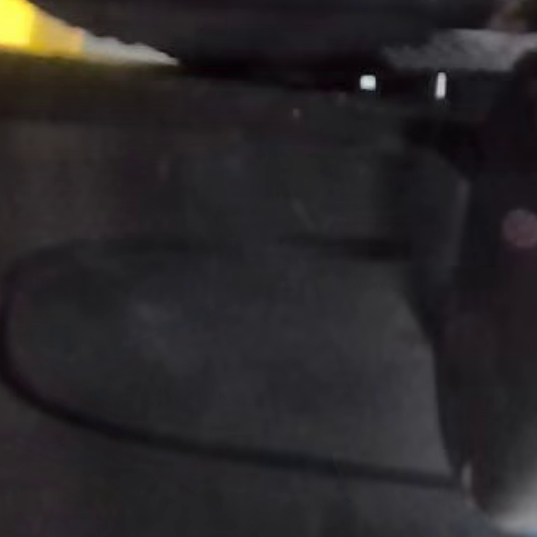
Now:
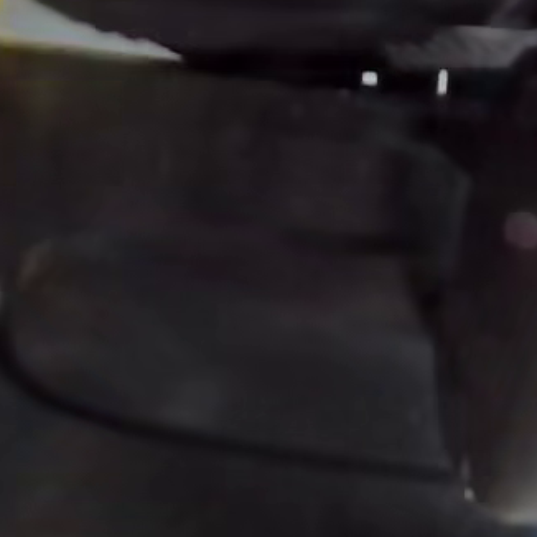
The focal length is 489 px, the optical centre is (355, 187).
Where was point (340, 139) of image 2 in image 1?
moved
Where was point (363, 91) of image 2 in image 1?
moved
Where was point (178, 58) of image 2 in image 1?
on the gripper
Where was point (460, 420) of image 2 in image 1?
on the gripper
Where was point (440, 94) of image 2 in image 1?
moved
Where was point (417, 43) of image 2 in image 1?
on the gripper
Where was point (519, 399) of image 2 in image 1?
on the gripper
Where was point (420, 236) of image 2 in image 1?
moved
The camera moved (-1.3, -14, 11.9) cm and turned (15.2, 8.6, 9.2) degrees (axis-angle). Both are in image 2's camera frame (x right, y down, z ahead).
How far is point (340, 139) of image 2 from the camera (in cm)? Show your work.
In image 1: it moved, so can't triangulate
Estimated depth ~ 8.1 cm
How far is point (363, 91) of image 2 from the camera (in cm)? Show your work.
In image 1: it moved, so can't triangulate
Estimated depth ~ 8.0 cm
